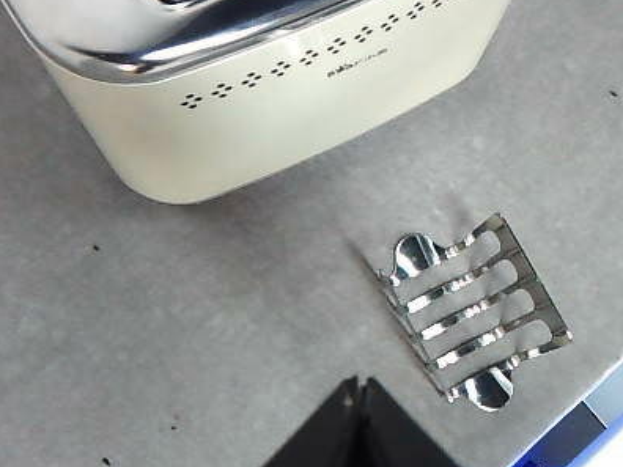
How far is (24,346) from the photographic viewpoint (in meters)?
0.41

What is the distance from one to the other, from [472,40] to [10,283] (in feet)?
0.97

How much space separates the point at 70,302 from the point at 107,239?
1.66 inches

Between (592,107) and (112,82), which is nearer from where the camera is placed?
(112,82)

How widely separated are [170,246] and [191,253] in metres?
0.01

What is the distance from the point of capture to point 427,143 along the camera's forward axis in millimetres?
461

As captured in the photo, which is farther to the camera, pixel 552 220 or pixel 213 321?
pixel 552 220

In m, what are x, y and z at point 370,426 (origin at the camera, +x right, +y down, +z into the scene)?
(0.009, 0.029, 0.107)

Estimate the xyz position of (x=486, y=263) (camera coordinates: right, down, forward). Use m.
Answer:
(0.107, 0.018, 0.430)

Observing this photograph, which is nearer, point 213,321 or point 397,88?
point 397,88

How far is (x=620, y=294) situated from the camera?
0.44 metres

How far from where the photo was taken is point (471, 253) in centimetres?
44.3

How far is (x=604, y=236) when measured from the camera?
449 mm

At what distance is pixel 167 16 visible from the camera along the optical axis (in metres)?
0.27

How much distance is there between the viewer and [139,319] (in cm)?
42.1

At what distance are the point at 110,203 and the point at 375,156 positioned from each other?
16.5 centimetres

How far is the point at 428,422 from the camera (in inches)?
16.26

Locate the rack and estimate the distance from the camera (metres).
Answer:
(472, 313), 0.433 metres

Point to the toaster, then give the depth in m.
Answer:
(269, 66), 0.301 m
